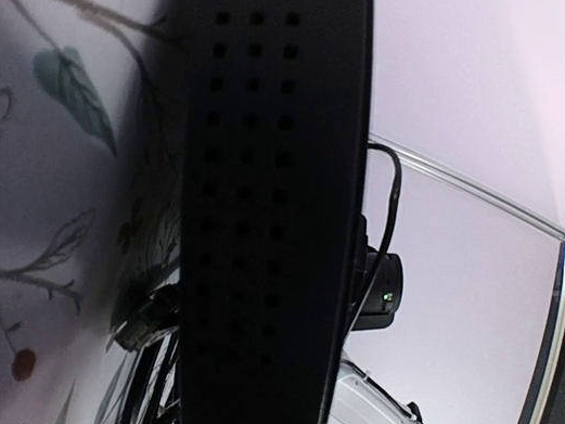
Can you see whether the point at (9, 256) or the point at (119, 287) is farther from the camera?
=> the point at (119, 287)
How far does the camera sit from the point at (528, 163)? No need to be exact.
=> 0.68 m
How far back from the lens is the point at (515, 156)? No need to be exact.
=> 0.69 m
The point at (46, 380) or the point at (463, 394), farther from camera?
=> the point at (463, 394)
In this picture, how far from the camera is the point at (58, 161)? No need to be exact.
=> 0.05 m
